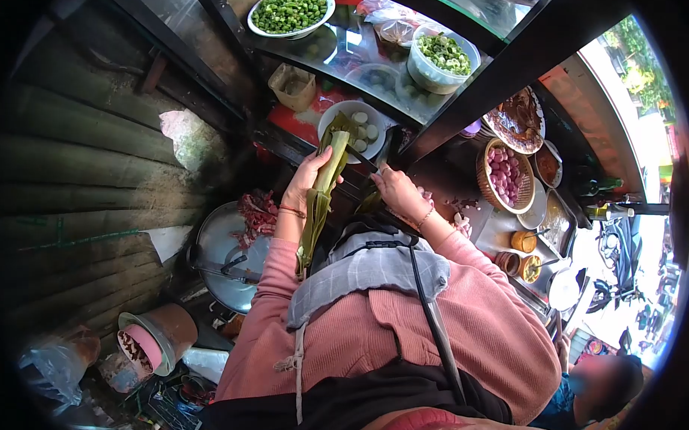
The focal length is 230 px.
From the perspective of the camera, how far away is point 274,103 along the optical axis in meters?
0.56

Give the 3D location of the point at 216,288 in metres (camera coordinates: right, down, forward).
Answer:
(-0.403, 0.234, 0.619)

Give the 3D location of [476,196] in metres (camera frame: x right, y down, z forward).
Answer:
(0.342, -0.046, 0.527)

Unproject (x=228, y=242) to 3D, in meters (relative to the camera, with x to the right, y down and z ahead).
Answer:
(-0.337, 0.081, 0.607)

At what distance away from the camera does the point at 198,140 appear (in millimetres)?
468

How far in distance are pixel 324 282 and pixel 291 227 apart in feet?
0.58

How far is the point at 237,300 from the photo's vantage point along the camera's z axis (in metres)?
0.62

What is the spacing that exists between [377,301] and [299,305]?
3.65 inches

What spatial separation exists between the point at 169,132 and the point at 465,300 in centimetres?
58.3

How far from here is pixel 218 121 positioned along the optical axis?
0.48 meters

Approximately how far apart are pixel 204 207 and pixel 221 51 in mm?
531

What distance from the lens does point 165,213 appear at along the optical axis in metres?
0.48

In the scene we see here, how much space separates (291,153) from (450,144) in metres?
0.38

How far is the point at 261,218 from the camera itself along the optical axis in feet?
1.89

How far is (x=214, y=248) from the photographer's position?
24.16 inches

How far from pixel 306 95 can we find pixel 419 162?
0.32 metres

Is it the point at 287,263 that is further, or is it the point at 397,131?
the point at 397,131

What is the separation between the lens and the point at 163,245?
521mm

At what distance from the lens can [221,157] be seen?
61.0cm
